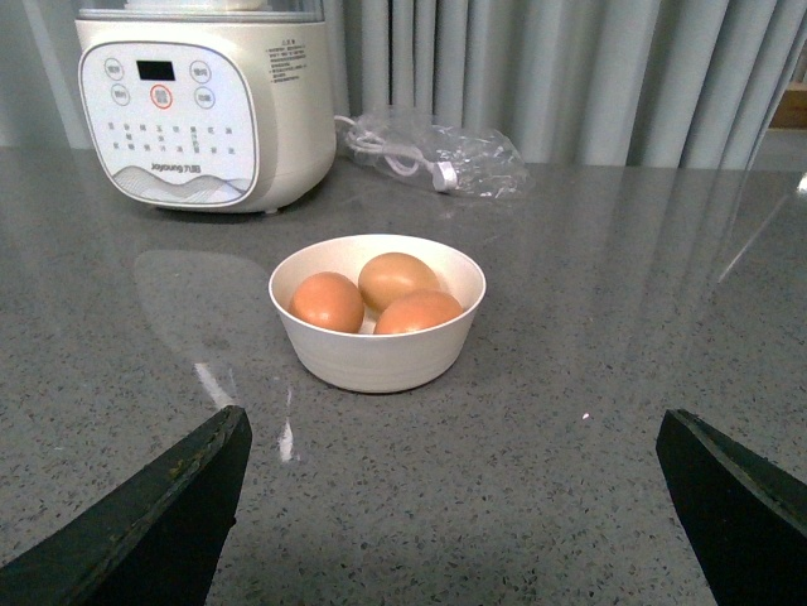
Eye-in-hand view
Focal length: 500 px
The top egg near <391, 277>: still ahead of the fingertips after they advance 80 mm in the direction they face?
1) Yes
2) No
1

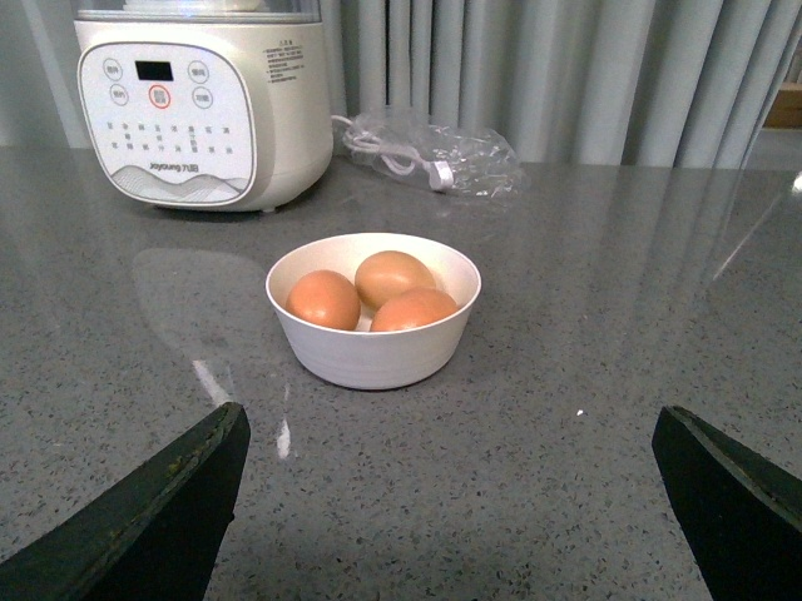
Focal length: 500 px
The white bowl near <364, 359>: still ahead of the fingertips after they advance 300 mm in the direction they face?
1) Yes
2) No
2

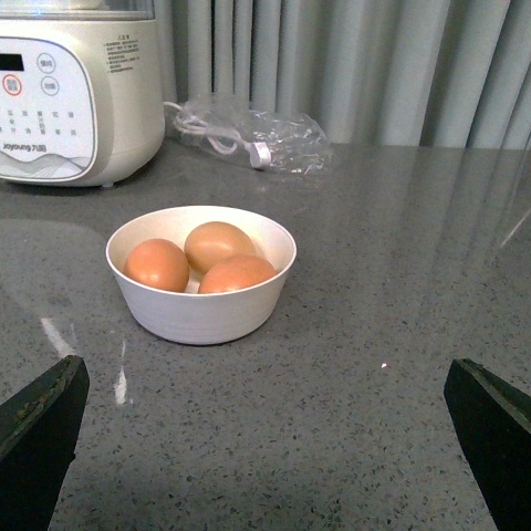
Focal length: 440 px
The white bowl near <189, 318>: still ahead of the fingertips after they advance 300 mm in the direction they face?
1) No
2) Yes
1

